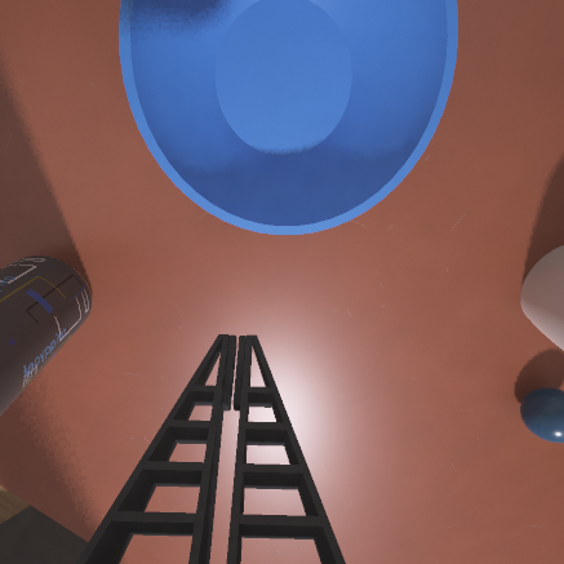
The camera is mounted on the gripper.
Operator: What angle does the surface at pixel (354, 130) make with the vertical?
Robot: 49°
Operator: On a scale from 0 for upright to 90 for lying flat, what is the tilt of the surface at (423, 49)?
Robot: 39°
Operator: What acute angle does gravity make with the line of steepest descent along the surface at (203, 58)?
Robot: 50°
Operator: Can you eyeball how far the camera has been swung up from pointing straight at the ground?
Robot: 22°
